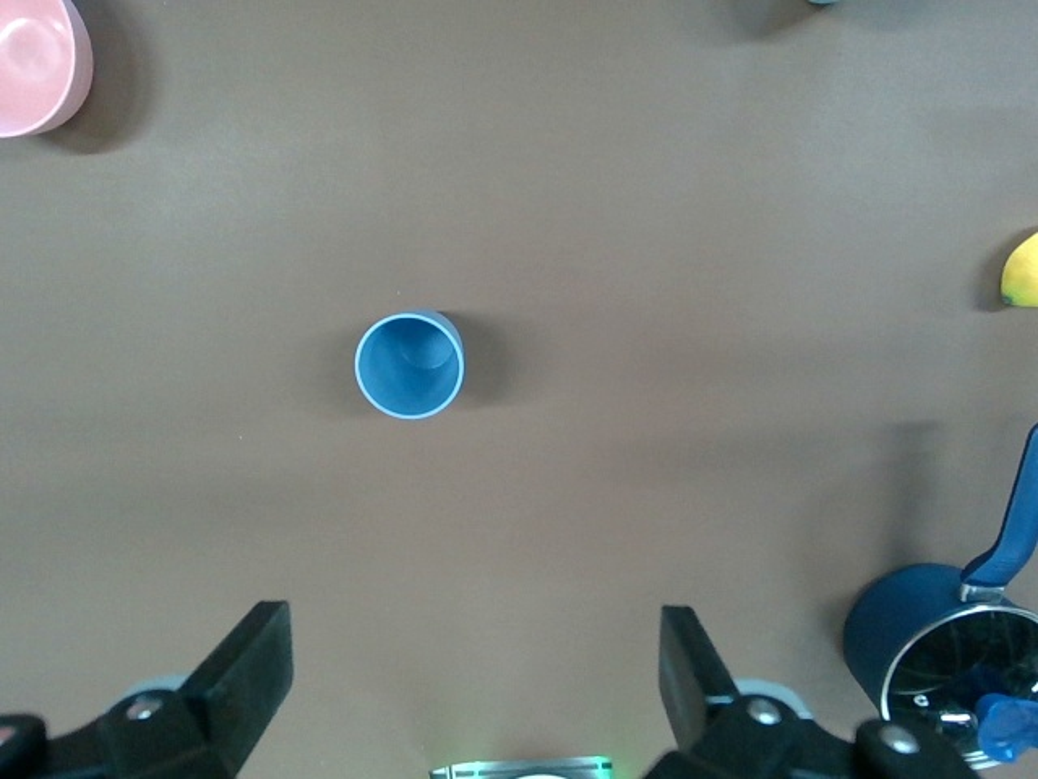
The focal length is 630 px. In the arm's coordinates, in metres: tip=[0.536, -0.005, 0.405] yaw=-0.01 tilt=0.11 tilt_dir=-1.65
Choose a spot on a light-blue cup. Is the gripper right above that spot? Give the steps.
Light-blue cup: at (409, 364)
Where the gripper would land: (509, 356)
Gap right in the picture ≈ -0.090 m
Gap up in the picture ≈ -0.005 m
Picture right, in the arm's axes = (cos(yaw), sin(yaw)) = (cos(-0.01), sin(-0.01)) = (1.000, -0.010)
Picture up, in the arm's axes = (-sin(yaw), cos(yaw)) = (0.010, 1.000)
Move = gap right · picture right + gap up · picture up = -0.090 · (1.000, -0.010) + (-0.005) · (0.010, 1.000) = (-0.090, -0.004) m
Target = tip + move = (0.536, -0.005) + (-0.090, -0.004) = (0.446, -0.009) m
Distance to move = √((-0.090)² + (-0.004)²) = 0.090 m
Lined up (within 0.02 m)? 0.090 ≥ 0.02, so no
